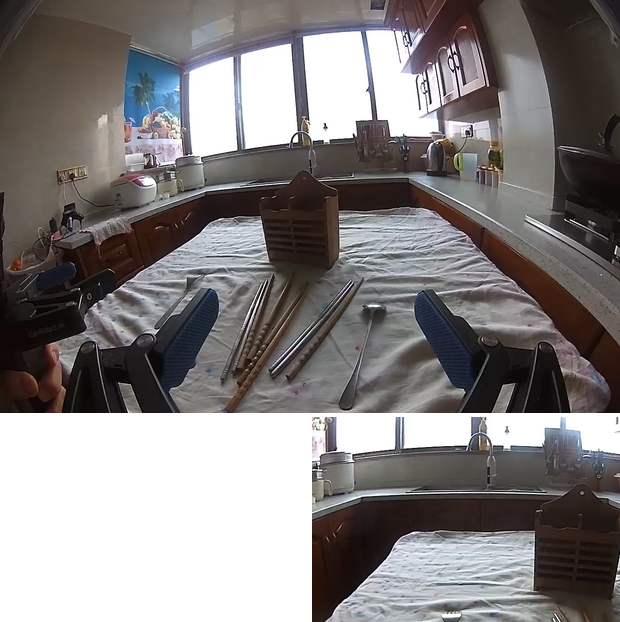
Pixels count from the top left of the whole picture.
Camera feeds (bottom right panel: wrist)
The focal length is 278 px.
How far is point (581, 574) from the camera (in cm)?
45.4
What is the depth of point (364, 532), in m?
1.537
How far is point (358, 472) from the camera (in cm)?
201.2
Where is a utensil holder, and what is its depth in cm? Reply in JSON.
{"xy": [579, 554], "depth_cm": 44.6}
